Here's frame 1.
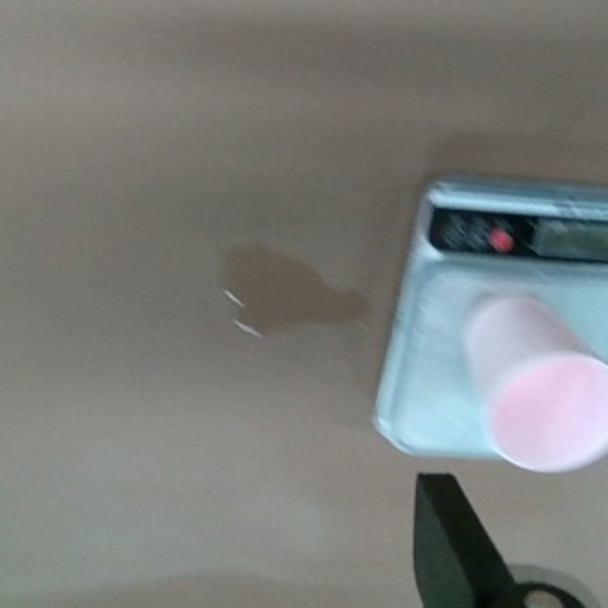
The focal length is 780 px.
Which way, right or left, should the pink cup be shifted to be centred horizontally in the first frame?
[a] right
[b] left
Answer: [b]
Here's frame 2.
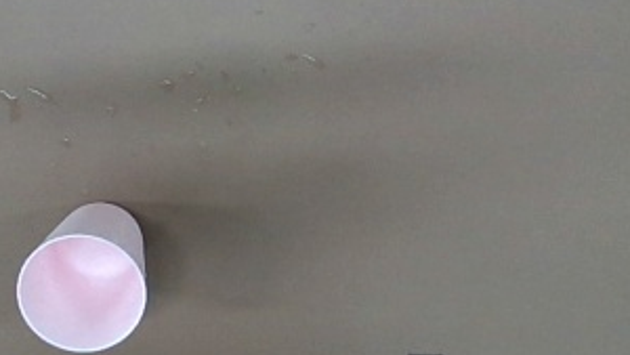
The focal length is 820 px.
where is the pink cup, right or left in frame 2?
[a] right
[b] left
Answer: [b]
